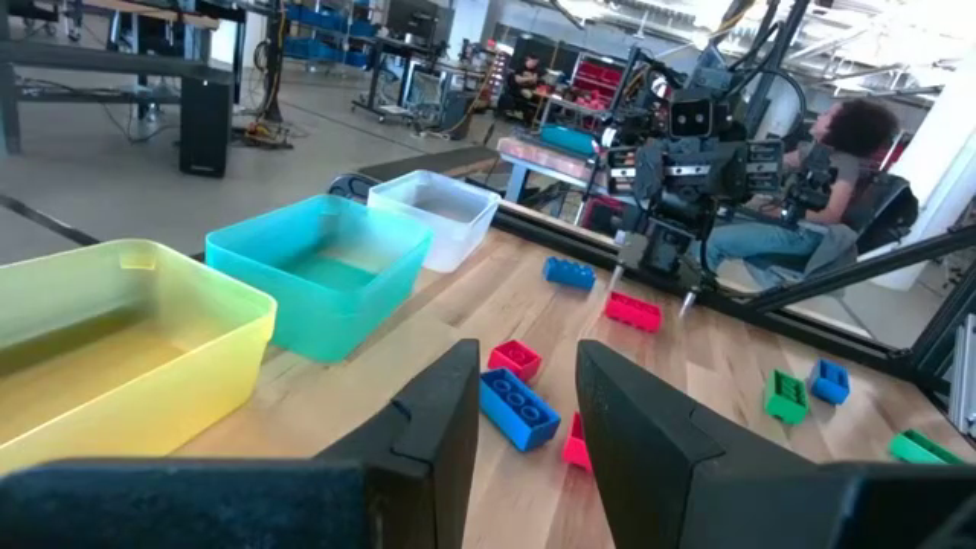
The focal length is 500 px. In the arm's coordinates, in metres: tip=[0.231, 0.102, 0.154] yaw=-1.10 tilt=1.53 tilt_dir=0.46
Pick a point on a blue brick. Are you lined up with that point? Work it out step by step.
Blue brick: at (516, 410)
Spot straight below the gripper: below the picture
Offset right in the picture ≈ 0.044 m
Offset up in the picture ≈ 0.186 m
Picture right, in the arm's axes = (cos(yaw), sin(yaw)) = (cos(-1.10), sin(-1.10)) = (0.454, -0.891)
Picture up, in the arm's axes = (-sin(yaw), cos(yaw)) = (0.891, 0.454)
Move = offset right * picture right + offset up * picture up = 0.044 * (0.454, -0.891) + 0.186 * (0.891, 0.454) = (0.186, 0.045) m
Goal = tip + move = (0.231, 0.102) + (0.186, 0.045) = (0.417, 0.147) m
Length of the move = sqrt(0.186^2 + 0.045^2) = 0.191 m
Lined up (within 0.02 m)? 0.191 >= 0.02, so no
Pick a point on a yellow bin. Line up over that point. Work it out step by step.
Yellow bin: at (138, 330)
Spot straight below the gripper: below the picture
Offset right in the picture ≈ -0.219 m
Offset up in the picture ≈ 0.201 m
Picture right, in the arm's axes = (cos(yaw), sin(yaw)) = (cos(-1.10), sin(-1.10)) = (0.454, -0.891)
Picture up, in the arm's axes = (-sin(yaw), cos(yaw)) = (0.891, 0.454)
Move = offset right * picture right + offset up * picture up = -0.219 * (0.454, -0.891) + 0.201 * (0.891, 0.454) = (0.080, 0.286) m
Goal = tip + move = (0.231, 0.102) + (0.080, 0.286) = (0.311, 0.388) m
Length of the move = sqrt(0.080^2 + 0.286^2) = 0.297 m
Already lined up (within 0.02 m)? 0.297 >= 0.02, so no
